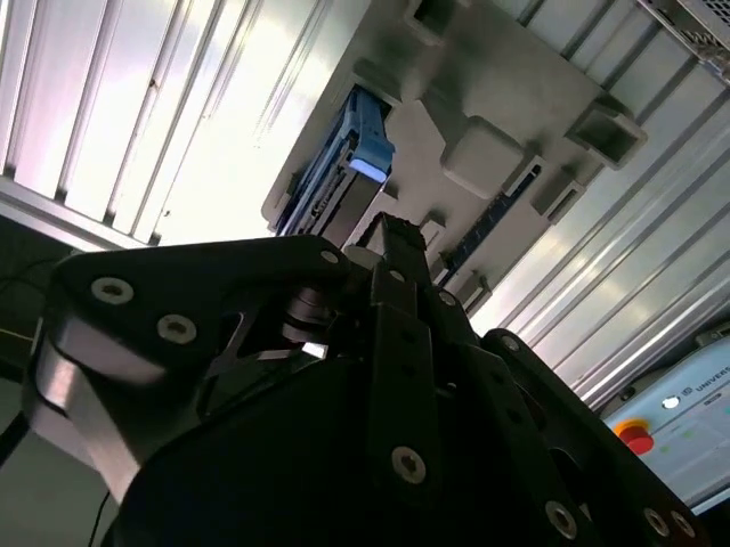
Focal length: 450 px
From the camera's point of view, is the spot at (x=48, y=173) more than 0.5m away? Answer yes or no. no
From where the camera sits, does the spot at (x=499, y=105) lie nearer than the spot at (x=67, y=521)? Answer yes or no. yes
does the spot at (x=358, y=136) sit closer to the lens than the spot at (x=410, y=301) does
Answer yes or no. no
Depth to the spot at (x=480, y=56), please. around 0.309m
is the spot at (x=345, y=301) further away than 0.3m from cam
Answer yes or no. no
